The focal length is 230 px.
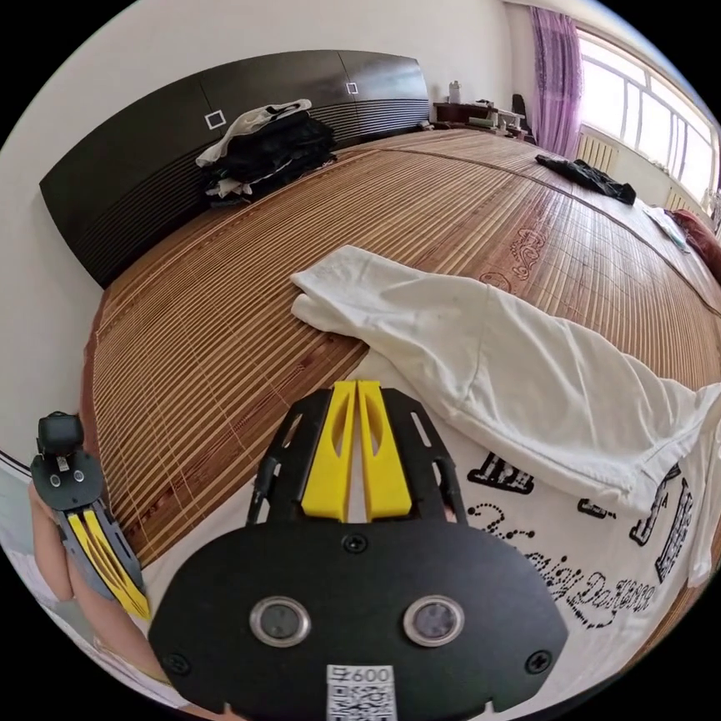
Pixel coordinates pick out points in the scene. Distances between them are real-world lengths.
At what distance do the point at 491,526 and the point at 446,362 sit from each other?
0.408 feet

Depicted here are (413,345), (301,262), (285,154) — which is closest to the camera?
(413,345)

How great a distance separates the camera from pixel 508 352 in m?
0.164

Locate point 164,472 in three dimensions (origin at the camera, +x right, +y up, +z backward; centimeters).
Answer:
(-20.2, -11.6, -17.6)

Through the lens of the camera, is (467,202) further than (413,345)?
Yes

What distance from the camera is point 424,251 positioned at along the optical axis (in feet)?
0.899

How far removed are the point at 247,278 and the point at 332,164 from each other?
1.845 feet

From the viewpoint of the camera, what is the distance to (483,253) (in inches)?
10.12

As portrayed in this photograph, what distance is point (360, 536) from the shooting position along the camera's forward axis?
47 millimetres

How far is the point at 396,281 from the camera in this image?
23.7 cm

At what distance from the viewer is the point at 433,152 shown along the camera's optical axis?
553mm

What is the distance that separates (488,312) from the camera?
0.589 feet

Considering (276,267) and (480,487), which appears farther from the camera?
(276,267)

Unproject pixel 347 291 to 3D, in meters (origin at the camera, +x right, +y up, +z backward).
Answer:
(-0.013, 0.073, -0.243)

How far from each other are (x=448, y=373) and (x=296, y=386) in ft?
0.427

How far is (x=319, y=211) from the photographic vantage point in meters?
0.384

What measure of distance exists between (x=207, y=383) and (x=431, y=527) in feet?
0.841

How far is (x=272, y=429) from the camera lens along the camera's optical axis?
192 millimetres

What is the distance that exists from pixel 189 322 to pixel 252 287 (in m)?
0.110

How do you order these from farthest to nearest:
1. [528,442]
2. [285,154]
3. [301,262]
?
[285,154] → [301,262] → [528,442]

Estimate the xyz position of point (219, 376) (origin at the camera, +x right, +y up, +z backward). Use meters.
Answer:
(-0.151, -0.017, -0.226)

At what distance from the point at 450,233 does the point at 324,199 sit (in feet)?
0.922

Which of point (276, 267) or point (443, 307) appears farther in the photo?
point (276, 267)
